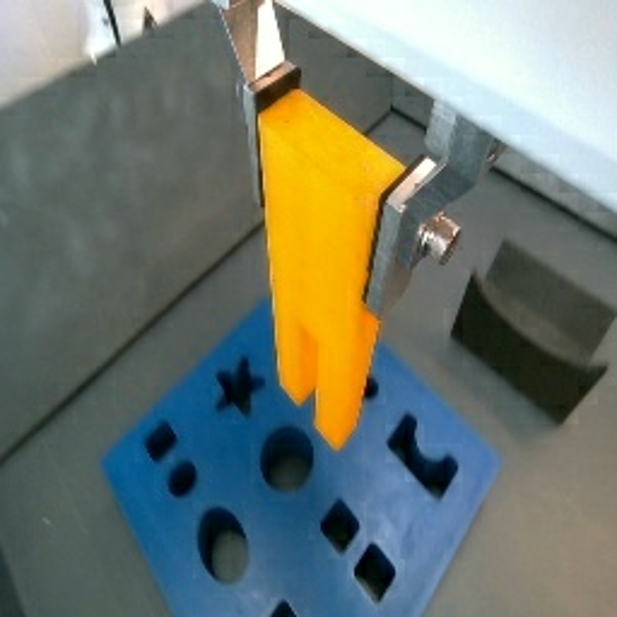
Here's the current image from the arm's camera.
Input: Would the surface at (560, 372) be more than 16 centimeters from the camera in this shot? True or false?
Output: true
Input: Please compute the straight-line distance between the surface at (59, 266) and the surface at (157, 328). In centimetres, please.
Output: ~10.8 centimeters
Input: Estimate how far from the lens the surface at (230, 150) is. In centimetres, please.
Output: ~47.5 centimeters
